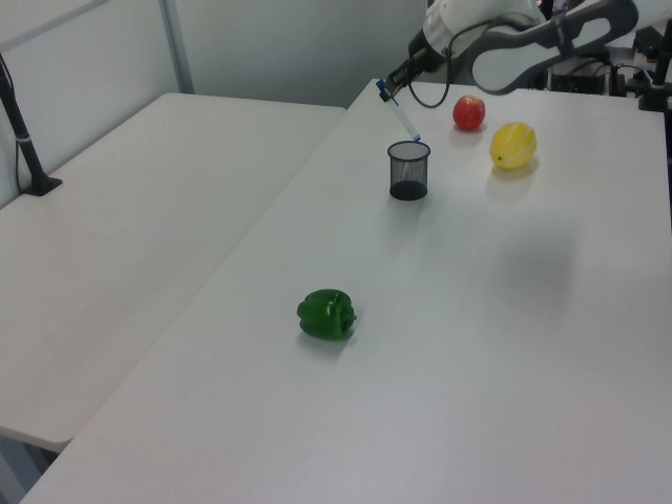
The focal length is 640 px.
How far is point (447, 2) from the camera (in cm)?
107.8
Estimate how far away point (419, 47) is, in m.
1.145
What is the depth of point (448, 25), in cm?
107.9
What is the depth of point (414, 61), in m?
1.164
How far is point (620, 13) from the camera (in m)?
0.893
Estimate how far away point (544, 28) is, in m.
0.945
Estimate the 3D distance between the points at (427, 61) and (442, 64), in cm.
3.1
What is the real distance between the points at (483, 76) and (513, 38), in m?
0.071
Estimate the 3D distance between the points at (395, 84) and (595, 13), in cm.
38.2
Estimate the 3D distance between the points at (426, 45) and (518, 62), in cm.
20.8
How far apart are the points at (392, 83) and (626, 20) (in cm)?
42.8
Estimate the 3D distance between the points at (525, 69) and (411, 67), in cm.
25.1
